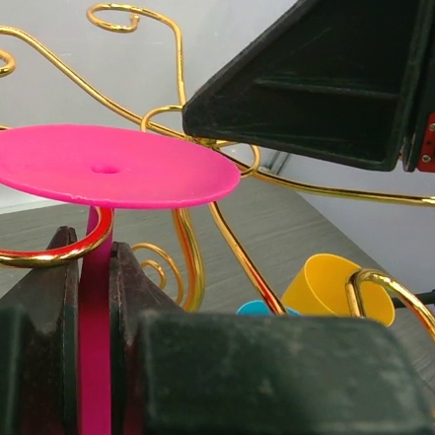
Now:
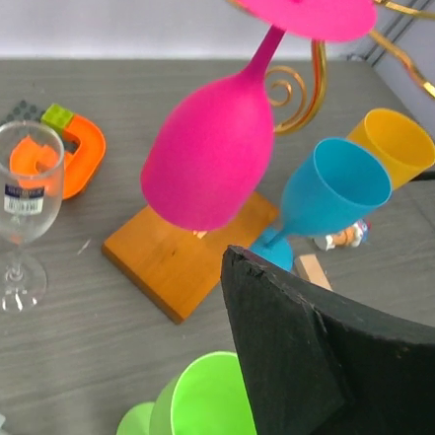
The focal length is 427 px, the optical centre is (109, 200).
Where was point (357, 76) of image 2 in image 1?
[268, 189]
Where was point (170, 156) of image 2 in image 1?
out of view
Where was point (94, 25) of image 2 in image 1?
out of view
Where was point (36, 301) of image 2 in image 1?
out of view
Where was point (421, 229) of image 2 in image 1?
hidden
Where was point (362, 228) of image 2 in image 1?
hidden
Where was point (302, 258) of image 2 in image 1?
out of view
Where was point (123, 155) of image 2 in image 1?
hidden
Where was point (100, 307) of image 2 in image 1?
out of view
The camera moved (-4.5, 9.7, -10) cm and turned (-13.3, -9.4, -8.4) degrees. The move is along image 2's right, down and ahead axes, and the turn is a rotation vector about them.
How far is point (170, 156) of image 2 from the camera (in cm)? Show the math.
In image 1: out of view, so can't triangulate
Estimated depth ≈ 28.1 cm
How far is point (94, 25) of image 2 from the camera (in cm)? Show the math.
In image 1: out of view, so can't triangulate
Estimated depth ≈ 66.3 cm
